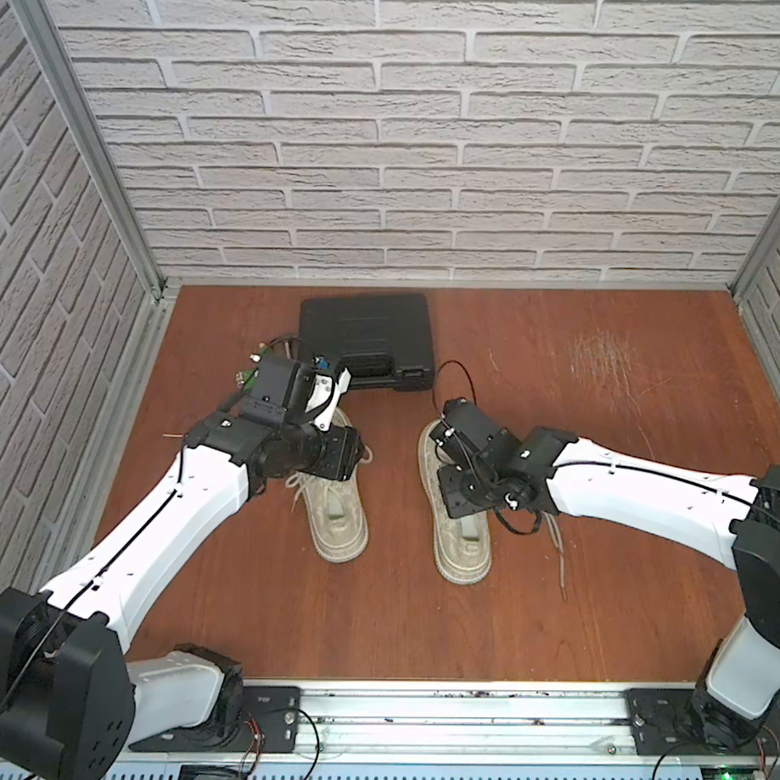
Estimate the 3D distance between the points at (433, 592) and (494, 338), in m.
0.48
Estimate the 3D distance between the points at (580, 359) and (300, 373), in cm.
62.1
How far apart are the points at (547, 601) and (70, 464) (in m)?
0.77
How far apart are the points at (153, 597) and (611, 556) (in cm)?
65.2
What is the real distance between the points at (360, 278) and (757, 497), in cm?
90.6
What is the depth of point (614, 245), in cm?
120.4
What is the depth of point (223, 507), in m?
0.55
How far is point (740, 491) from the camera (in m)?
0.50
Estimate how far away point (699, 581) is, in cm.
87.4
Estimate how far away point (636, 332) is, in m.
1.17
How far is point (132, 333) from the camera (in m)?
1.20
